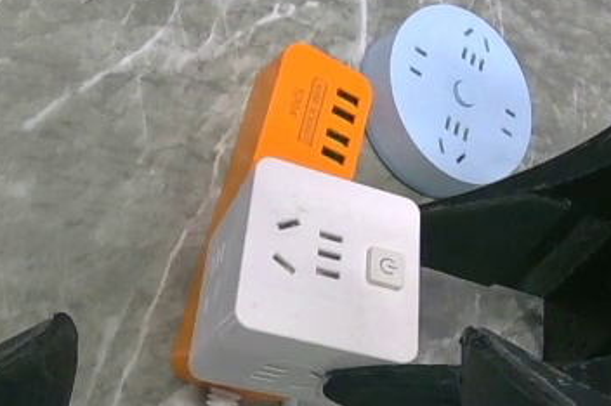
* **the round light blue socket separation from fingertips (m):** 0.25
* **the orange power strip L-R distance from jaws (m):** right by 0.01
